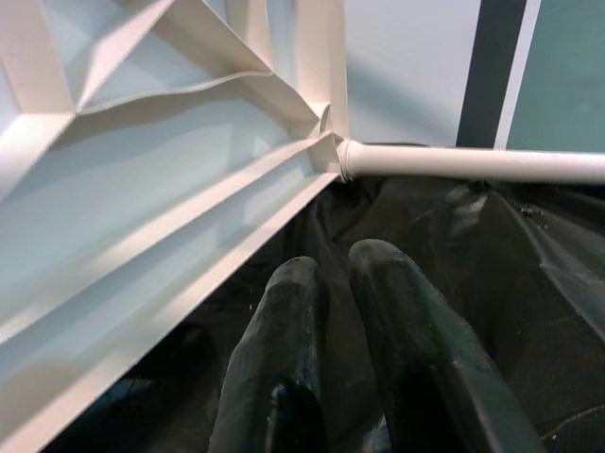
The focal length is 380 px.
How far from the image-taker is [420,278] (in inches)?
3.06

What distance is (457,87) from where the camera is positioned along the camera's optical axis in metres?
0.613

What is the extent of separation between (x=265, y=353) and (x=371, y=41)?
60.1 centimetres

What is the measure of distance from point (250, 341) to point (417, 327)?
0.028m

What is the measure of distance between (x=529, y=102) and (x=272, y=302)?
0.705 metres

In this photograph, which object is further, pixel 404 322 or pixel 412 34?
pixel 412 34

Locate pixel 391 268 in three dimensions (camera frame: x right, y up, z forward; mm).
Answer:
(18, -9, 77)

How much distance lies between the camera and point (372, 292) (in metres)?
0.074

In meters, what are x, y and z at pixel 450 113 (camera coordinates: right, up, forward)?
(0.241, 0.180, 0.627)

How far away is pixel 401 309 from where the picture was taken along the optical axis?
67 millimetres

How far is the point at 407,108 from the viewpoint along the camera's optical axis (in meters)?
0.618

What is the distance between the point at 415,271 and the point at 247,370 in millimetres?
41

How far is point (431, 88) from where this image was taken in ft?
2.004

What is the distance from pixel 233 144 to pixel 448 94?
51.7cm

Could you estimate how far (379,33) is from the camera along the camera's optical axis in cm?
57.1

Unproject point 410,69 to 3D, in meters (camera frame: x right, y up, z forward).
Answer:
(0.167, 0.240, 0.596)

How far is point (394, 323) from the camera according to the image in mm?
65

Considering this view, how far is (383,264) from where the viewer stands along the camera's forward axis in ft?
0.260
